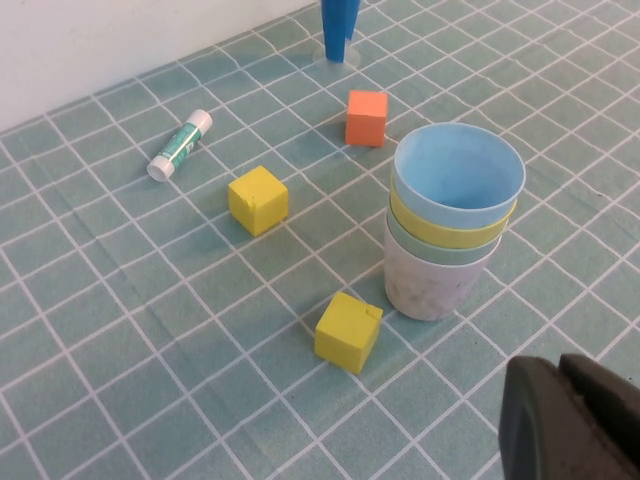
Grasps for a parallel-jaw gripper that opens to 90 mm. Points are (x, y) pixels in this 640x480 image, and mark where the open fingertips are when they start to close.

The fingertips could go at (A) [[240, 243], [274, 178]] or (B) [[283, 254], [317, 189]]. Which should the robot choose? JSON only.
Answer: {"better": "A", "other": "slips"}

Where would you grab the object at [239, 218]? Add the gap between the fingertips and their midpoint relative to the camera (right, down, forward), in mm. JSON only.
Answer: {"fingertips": [[223, 190], [296, 231]], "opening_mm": 77, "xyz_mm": [-52, -29, 504]}

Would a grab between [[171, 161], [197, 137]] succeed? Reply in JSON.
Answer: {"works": false, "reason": "too_narrow"}

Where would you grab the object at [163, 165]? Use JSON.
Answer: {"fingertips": [[158, 144], [211, 150]]}

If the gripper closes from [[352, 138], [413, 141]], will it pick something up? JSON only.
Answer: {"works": false, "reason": "finger_hits_object"}

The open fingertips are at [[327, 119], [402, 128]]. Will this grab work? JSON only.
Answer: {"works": true}

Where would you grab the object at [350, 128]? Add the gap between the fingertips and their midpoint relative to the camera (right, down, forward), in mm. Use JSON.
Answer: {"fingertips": [[335, 122], [394, 128]], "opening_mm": 57, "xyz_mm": [41, -114, 578]}

